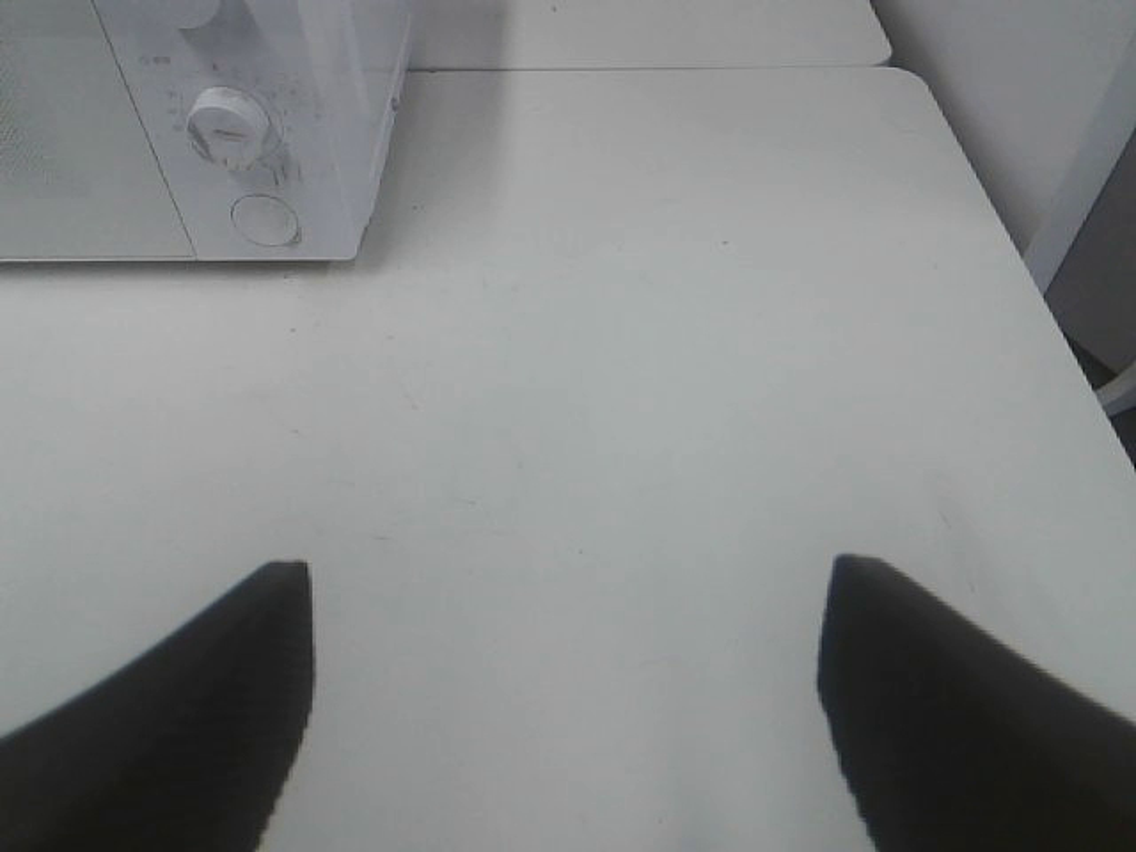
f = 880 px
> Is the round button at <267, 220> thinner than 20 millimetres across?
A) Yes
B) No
B
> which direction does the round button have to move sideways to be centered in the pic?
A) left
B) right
B
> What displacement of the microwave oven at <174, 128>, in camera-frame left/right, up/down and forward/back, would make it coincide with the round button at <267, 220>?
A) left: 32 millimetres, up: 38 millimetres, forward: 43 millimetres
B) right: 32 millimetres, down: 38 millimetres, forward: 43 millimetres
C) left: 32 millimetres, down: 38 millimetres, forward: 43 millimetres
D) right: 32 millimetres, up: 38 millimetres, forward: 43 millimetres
B
